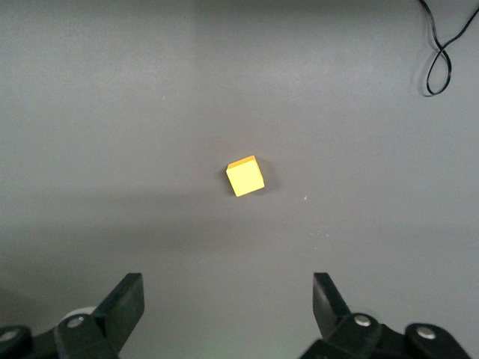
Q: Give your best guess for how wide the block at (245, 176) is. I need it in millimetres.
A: Looks like 56mm.
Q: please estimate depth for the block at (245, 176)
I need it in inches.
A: Estimated at 18.9in.
